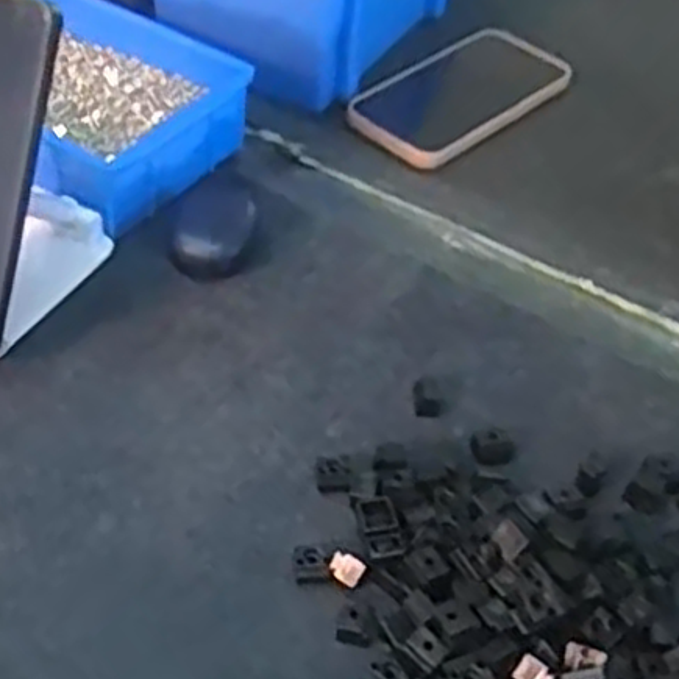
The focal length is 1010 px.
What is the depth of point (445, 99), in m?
0.672
